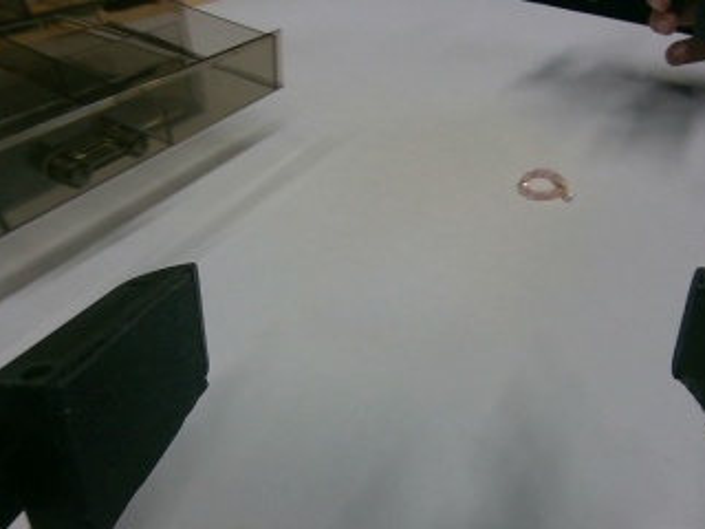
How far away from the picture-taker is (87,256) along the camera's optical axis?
0.701 ft

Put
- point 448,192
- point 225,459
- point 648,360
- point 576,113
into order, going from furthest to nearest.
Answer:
point 576,113
point 448,192
point 648,360
point 225,459

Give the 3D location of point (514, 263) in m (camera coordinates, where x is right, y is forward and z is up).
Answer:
(0.075, 0.214, 0.000)

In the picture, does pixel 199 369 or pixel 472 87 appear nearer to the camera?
pixel 199 369

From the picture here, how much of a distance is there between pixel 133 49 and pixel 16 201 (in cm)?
13.0

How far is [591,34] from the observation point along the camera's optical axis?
1.480 feet

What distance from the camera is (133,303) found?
0.075 metres

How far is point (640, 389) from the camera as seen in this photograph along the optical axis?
0.545 ft

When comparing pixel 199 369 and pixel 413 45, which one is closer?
pixel 199 369

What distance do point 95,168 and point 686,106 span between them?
1.286ft

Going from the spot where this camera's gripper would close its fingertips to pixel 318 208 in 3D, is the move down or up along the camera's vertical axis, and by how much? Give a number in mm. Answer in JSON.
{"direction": "up", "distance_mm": 36}

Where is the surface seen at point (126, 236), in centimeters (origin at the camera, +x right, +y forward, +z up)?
(-10.0, 22.3, 1.2)

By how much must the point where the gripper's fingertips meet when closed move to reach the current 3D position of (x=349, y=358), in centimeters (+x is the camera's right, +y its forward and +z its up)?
(-2.1, 6.5, -2.7)

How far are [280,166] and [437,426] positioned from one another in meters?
0.169

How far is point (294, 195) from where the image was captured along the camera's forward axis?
0.817 feet

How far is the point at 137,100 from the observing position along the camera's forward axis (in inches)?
7.60

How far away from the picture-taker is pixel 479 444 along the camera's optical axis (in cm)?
15.2

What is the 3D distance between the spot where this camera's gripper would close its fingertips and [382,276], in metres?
0.096

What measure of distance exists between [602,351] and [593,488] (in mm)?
57

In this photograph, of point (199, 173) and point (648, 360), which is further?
point (199, 173)

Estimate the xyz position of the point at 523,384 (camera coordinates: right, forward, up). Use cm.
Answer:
(6.2, 16.8, -4.4)

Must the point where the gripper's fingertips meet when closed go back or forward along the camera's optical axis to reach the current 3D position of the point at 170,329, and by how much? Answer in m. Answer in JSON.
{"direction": "back", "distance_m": 0.033}

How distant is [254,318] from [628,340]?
149mm

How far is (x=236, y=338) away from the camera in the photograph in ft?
0.602

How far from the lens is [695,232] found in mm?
232

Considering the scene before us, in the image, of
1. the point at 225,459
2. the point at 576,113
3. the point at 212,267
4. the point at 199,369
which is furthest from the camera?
the point at 576,113

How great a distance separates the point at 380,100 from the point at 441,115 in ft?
0.149
